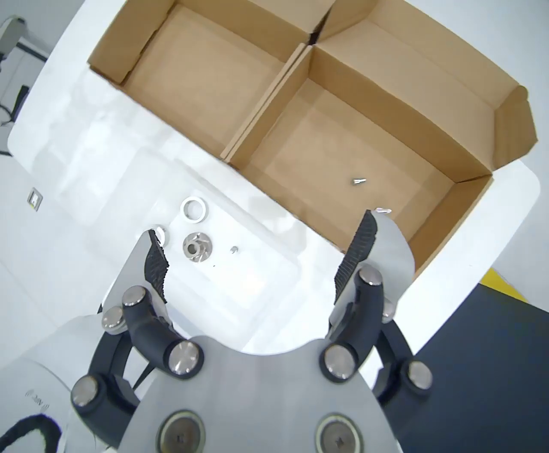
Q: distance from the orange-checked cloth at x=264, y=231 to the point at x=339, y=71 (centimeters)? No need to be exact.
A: can't see any orange-checked cloth
